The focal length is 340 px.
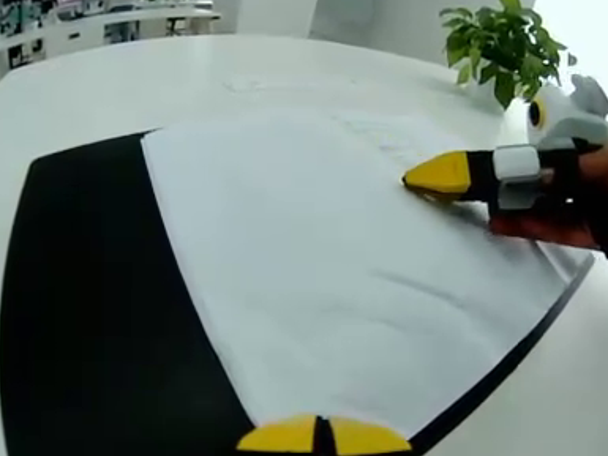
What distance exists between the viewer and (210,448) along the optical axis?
0.330ft

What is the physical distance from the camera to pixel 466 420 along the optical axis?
12.2 cm

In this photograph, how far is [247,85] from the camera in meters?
0.439

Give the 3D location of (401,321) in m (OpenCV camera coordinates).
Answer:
(0.049, 0.046, 0.157)

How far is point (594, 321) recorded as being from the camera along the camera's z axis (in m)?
0.191

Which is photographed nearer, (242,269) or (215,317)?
(215,317)

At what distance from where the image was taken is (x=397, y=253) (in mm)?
195

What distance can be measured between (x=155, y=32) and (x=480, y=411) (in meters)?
5.243

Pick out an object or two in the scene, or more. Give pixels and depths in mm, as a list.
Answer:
- blank page (324, 303): 160 mm

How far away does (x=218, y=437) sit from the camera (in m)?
0.105

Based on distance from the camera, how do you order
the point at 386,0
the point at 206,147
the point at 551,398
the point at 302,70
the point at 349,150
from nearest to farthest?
the point at 551,398
the point at 206,147
the point at 349,150
the point at 302,70
the point at 386,0

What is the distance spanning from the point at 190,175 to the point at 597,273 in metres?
0.403

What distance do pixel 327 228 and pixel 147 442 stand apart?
15.4cm

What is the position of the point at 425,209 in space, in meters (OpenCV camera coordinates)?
(0.091, -0.016, 0.240)

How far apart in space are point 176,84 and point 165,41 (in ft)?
1.514

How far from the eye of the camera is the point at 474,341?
0.151 meters

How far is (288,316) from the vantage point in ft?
0.498

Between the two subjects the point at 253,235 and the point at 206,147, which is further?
the point at 206,147
